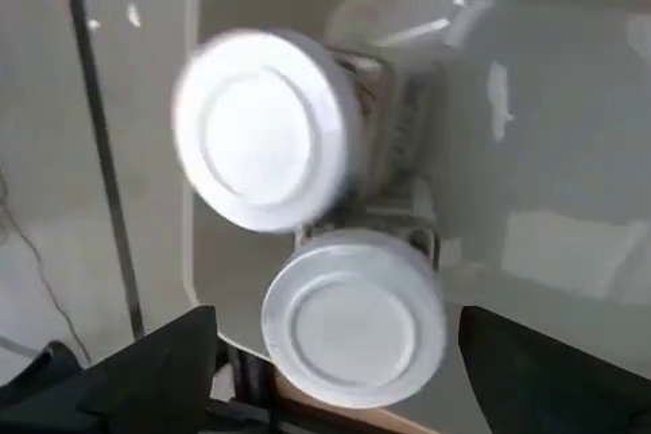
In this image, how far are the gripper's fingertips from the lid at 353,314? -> About 1.8 cm
